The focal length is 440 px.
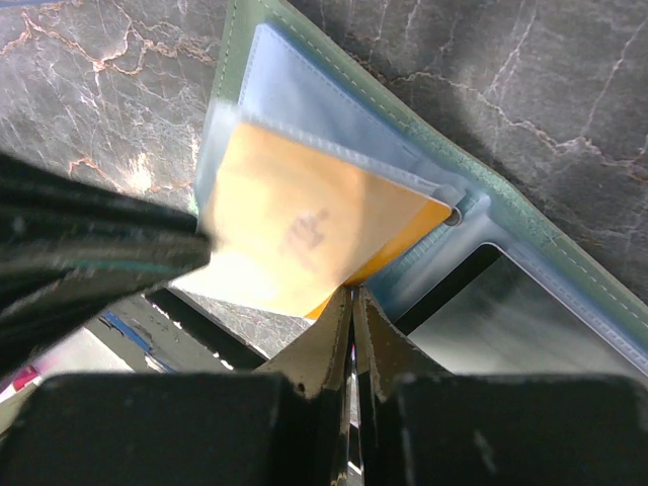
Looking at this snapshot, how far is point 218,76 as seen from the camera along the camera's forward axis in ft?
0.48

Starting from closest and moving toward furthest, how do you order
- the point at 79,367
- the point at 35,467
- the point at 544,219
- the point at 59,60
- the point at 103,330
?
the point at 35,467 < the point at 544,219 < the point at 59,60 < the point at 103,330 < the point at 79,367

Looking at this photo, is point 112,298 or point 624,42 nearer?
point 624,42

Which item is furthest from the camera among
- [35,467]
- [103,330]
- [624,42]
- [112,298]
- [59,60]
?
[103,330]

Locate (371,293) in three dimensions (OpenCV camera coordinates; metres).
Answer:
(0.015, 0.015, 0.134)

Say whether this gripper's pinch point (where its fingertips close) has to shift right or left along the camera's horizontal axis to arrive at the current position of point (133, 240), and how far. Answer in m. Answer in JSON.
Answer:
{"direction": "left", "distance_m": 0.055}

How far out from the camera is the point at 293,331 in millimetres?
197

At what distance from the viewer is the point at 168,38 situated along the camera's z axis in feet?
0.50

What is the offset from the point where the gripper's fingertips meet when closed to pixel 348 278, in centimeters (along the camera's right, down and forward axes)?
(-0.2, -0.6, -1.2)

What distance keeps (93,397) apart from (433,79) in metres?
0.10

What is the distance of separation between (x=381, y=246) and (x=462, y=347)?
0.122 ft

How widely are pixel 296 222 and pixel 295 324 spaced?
86 millimetres

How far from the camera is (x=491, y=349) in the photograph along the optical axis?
0.12 m

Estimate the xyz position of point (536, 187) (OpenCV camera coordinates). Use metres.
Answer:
(0.050, -0.013, 0.098)

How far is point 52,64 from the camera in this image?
0.21m

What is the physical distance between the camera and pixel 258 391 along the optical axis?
0.03 metres

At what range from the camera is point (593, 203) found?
0.301 feet

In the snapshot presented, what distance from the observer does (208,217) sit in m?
0.12

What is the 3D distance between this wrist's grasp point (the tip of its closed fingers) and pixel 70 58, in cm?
16.2

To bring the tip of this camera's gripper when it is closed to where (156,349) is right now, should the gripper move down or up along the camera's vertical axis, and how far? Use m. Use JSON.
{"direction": "down", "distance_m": 0.058}

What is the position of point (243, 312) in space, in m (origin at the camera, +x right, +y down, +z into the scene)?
(-0.038, 0.034, 0.216)

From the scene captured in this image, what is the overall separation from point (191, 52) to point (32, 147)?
18.2 cm

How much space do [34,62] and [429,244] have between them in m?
0.21

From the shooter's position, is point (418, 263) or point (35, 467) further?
point (418, 263)

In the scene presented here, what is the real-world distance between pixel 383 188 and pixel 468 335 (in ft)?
0.16

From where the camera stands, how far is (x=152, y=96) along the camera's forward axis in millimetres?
173

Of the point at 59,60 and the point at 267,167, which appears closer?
the point at 267,167
